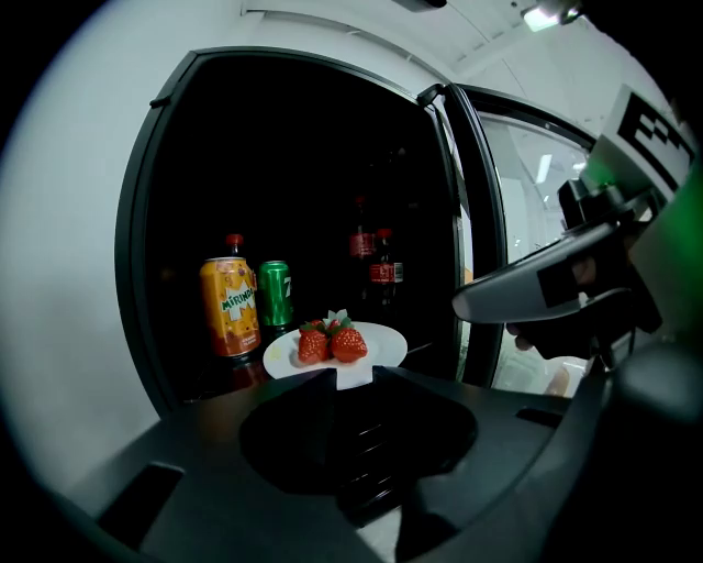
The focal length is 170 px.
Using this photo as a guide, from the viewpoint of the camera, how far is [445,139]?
0.633 ft

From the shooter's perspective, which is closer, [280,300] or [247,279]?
[247,279]

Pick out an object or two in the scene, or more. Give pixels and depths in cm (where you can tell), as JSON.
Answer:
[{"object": "glass fridge door", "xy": [501, 219]}, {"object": "orange can", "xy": [229, 307], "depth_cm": 15.2}, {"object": "white plate", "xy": [380, 349]}, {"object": "green can", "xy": [275, 295], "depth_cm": 26.2}, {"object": "open fridge", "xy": [298, 188]}]

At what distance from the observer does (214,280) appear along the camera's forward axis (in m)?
0.145

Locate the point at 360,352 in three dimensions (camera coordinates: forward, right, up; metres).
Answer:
(0.141, 0.007, -0.062)

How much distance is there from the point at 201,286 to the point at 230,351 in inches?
3.07

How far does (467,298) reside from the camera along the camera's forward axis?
8.8cm

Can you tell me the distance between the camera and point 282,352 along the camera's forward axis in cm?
15.7

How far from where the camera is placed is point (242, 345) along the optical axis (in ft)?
0.528

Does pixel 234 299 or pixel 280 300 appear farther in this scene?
pixel 280 300

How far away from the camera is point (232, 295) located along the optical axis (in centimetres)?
15.5

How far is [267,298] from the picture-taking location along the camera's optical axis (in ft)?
0.849

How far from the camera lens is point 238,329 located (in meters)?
0.159

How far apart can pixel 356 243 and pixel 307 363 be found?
232 millimetres

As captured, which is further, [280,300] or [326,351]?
[280,300]

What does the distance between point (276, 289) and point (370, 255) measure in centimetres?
17.8

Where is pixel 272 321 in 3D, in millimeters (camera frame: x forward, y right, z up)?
(263, -137, -67)

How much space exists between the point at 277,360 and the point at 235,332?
6.1 cm
